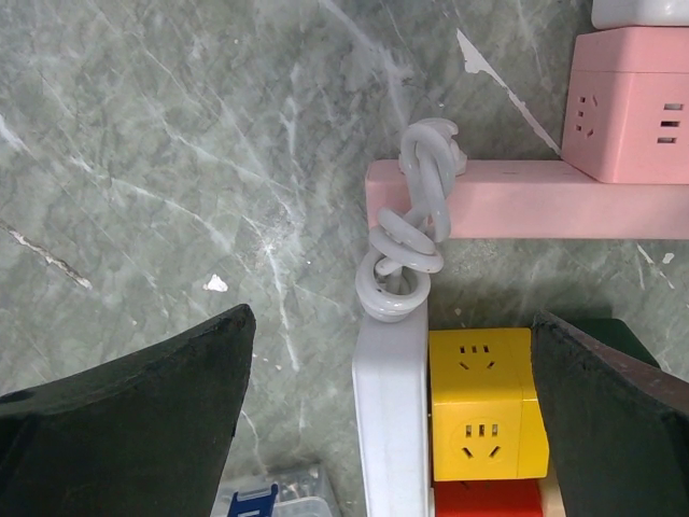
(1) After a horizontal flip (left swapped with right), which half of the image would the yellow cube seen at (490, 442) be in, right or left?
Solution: left
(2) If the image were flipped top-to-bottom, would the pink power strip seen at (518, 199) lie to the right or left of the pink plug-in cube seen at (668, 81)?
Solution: left
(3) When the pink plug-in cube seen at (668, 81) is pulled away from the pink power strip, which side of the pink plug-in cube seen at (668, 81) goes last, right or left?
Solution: left
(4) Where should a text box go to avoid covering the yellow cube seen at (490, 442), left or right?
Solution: left
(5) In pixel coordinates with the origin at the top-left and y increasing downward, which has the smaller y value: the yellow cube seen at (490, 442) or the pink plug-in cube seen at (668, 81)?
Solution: the pink plug-in cube
